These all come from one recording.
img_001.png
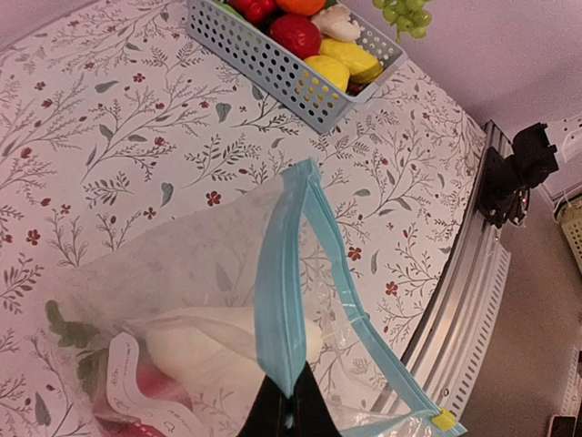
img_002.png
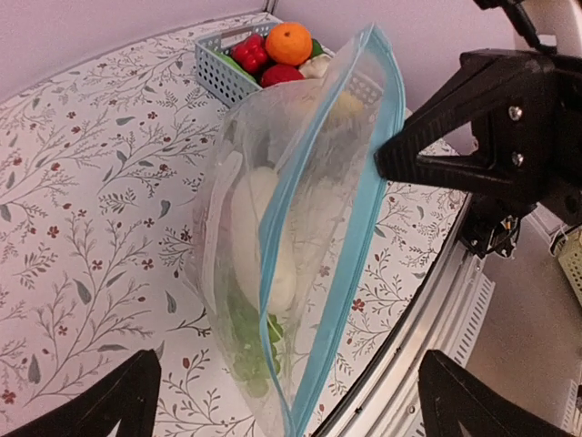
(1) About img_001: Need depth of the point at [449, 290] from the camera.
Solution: about 37 cm
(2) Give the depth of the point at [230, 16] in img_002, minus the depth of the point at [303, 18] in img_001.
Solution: 33 cm
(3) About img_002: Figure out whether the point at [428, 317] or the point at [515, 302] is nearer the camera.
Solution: the point at [428, 317]
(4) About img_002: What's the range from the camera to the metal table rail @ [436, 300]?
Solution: about 41 cm
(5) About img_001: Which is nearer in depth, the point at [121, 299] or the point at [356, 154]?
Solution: the point at [121, 299]
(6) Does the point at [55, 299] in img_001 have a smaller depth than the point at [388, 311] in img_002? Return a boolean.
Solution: true
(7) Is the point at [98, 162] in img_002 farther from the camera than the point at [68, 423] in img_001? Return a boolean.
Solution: true
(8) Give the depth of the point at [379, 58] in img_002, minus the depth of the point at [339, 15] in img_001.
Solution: -27 cm
